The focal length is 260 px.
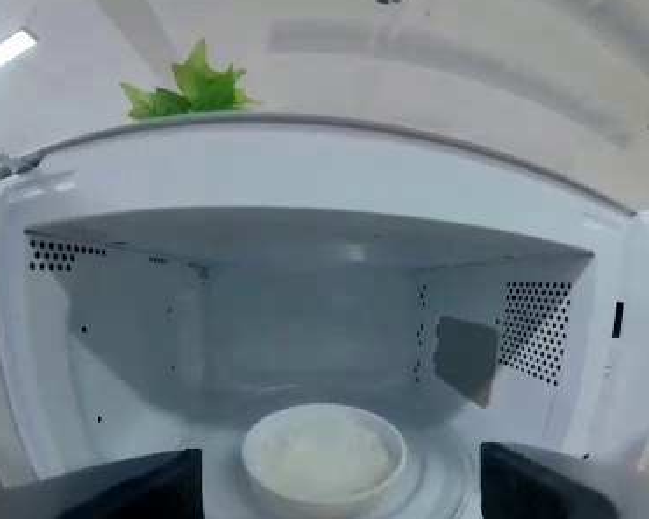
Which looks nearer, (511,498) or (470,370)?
(511,498)

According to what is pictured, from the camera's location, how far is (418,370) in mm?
311

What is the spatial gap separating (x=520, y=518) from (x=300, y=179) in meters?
0.141

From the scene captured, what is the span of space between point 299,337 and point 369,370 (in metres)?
0.109

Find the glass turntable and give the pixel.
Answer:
(442, 498)

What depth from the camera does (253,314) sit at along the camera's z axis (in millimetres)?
332

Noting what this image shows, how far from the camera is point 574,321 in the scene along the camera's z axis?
11.3cm

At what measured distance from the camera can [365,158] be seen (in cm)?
9.2

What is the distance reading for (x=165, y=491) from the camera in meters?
0.057

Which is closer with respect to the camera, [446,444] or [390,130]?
[390,130]

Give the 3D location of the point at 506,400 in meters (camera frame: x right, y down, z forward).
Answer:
(0.140, 0.102, 0.155)

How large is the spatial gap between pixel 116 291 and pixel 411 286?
1.059 ft

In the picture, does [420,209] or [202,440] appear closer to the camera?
[420,209]

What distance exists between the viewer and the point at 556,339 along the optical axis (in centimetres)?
12.3

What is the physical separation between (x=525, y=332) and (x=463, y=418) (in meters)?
0.113

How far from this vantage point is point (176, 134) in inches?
3.49

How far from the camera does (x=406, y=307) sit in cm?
34.6

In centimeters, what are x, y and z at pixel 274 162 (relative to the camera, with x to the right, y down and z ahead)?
(-1.7, -3.3, 9.0)
